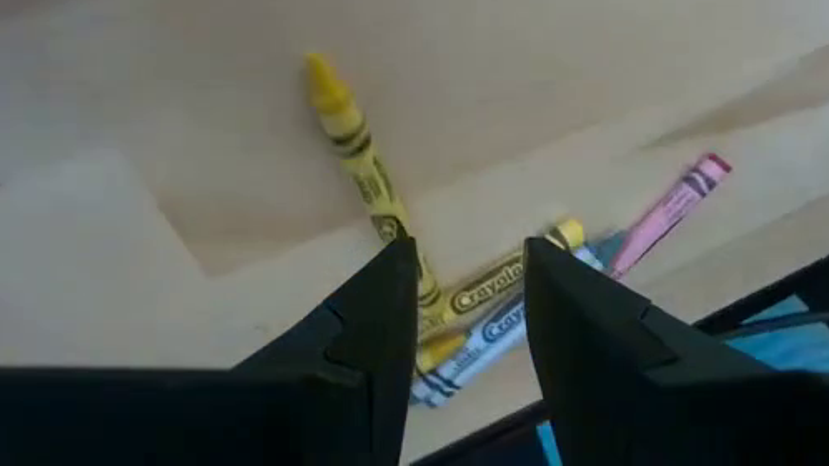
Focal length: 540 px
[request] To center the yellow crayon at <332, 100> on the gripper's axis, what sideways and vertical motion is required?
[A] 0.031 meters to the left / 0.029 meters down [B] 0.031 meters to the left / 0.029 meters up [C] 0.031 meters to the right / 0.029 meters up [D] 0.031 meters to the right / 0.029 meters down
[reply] [B] 0.031 meters to the left / 0.029 meters up
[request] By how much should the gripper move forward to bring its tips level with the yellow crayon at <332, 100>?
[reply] 0.020 meters
